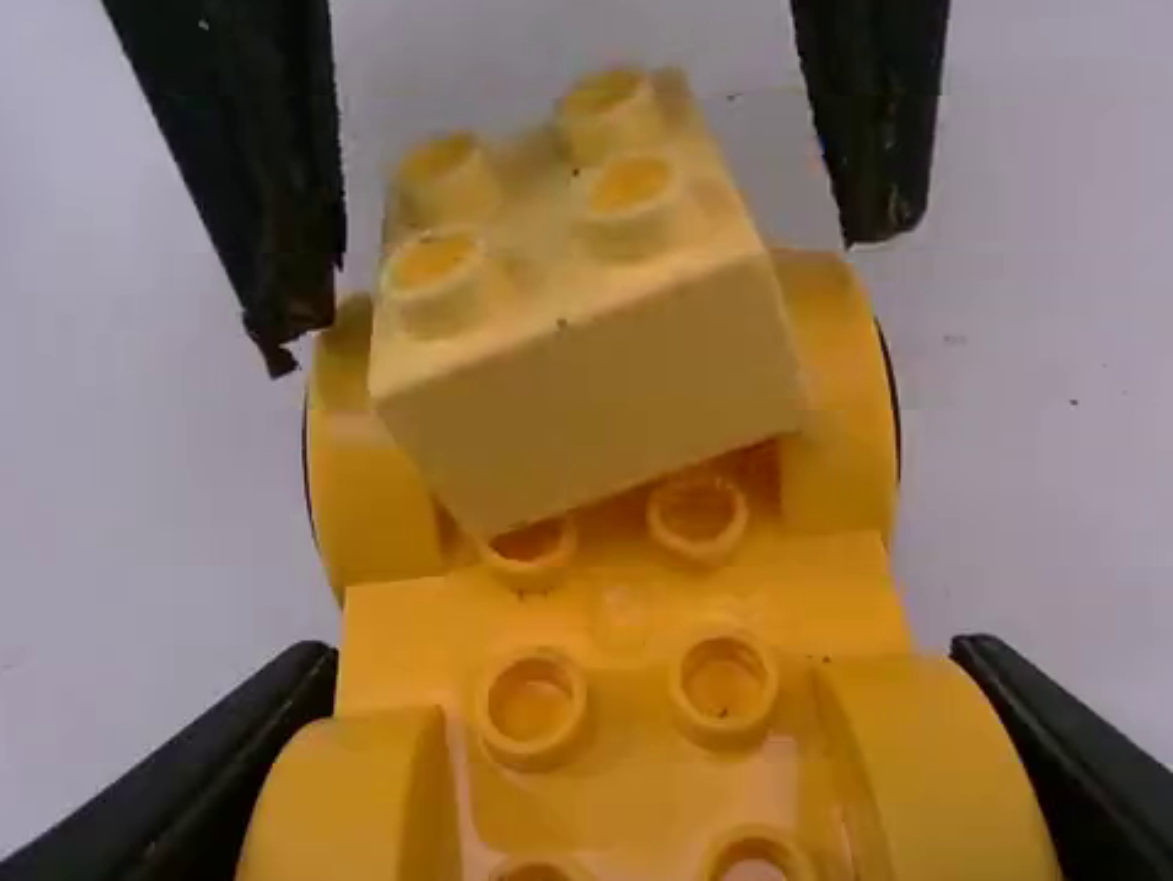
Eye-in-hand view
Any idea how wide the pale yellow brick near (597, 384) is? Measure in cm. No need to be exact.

3 centimetres

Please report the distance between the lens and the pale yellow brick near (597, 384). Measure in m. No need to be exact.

0.08 metres

